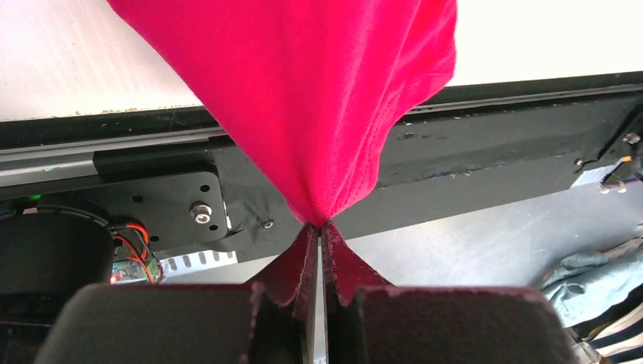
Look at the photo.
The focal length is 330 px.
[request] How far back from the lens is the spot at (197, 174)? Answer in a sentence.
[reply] The spot at (197, 174) lies at roughly 8 in from the camera.
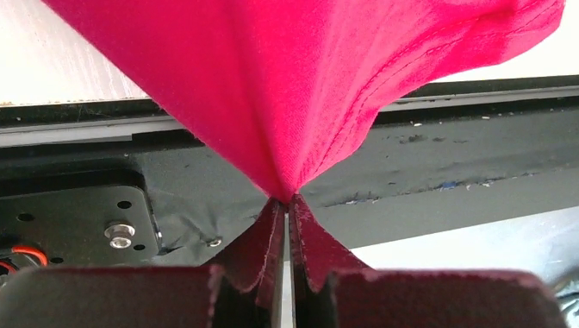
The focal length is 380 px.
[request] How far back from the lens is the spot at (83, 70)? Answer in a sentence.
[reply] The spot at (83, 70) lies at roughly 5 in from the camera.
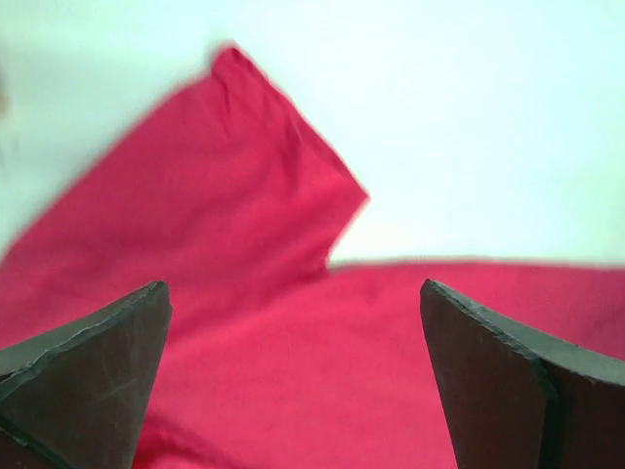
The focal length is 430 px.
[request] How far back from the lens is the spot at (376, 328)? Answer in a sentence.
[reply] The spot at (376, 328) lies at roughly 13 in from the camera.
